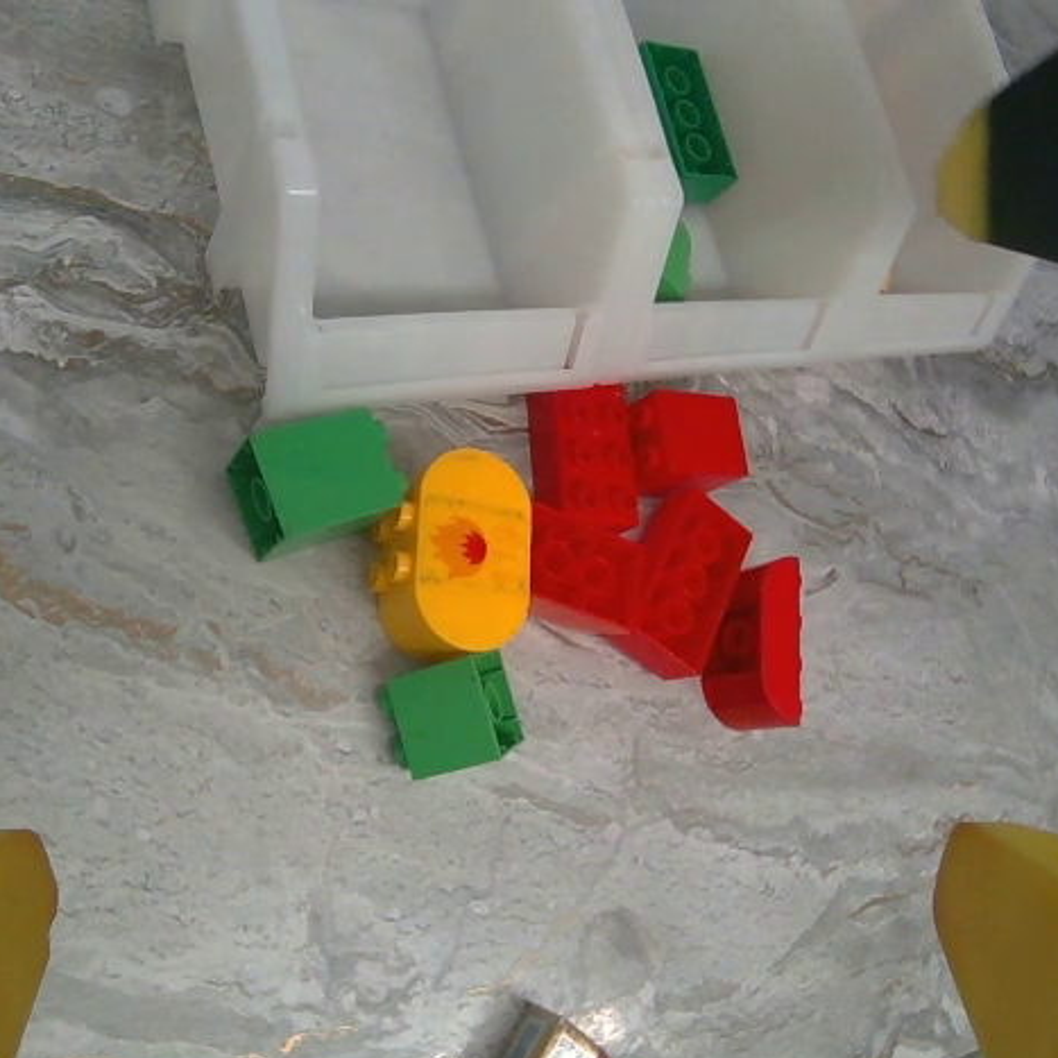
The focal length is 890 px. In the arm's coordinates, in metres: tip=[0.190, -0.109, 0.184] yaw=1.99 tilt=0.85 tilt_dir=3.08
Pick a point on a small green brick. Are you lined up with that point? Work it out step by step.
Small green brick: pixel (676, 69)
Going straight down, the gripper lands at: (195, 835)
Offset right in the image ≈ 0.167 m
Offset up in the image ≈ 0.309 m
Image right, in the arm's axes = (cos(yaw), sin(yaw)) = (cos(1.99), sin(1.99)) = (-0.407, 0.913)
Image up, in the arm's axes = (-sin(yaw), cos(yaw)) = (-0.913, -0.407)
Move = offset right × image right + offset up × image up = 0.167 × (-0.407, 0.913) + 0.309 × (-0.913, -0.407) = (-0.350, 0.027) m
Target = tip + move = (0.190, -0.109) + (-0.350, 0.027) = (-0.160, -0.082) m
Length of the move = √((-0.350)² + 0.027²) = 0.351 m
Lined up (within 0.02 m)? 0.351 ≥ 0.02, so no
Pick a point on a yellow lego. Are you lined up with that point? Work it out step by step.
Yellow lego: pixel (449, 576)
Going straight down, the gripper lands at: (195, 835)
Offset right in the image ≈ 0.061 m
Offset up in the image ≈ 0.073 m
Image right, in the arm's axes = (cos(yaw), sin(yaw)) = (cos(1.99), sin(1.99)) = (-0.407, 0.913)
Image up, in the arm's axes = (-sin(yaw), cos(yaw)) = (-0.913, -0.407)
Move = offset right × image right + offset up × image up = 0.061 × (-0.407, 0.913) + 0.073 × (-0.913, -0.407) = (-0.091, 0.026) m
Target = tip + move = (0.190, -0.109) + (-0.091, 0.026) = (0.099, -0.083) m
Length of the move = √((-0.091)² + 0.026²) = 0.095 m
Lined up (within 0.02 m)? 0.095 ≥ 0.02, so no
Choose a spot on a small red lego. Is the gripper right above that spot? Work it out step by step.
Small red lego: pixel (755, 667)
Going straight down, the gripper lands at: (195, 835)
Offset right in the image ≈ 0.183 m
Offset up in the image ≈ 0.054 m
Image right, in the arm's axes = (cos(yaw), sin(yaw)) = (cos(1.99), sin(1.99)) = (-0.407, 0.913)
Image up, in the arm's axes = (-sin(yaw), cos(yaw)) = (-0.913, -0.407)
Move = offset right × image right + offset up × image up = 0.183 × (-0.407, 0.913) + 0.054 × (-0.913, -0.407) = (-0.124, 0.145) m
Target = tip + move = (0.190, -0.109) + (-0.124, 0.145) = (0.066, 0.036) m
Length of the move = √((-0.124)² + 0.145²) = 0.191 m
Lined up (within 0.02 m)? 0.191 ≥ 0.02, so no
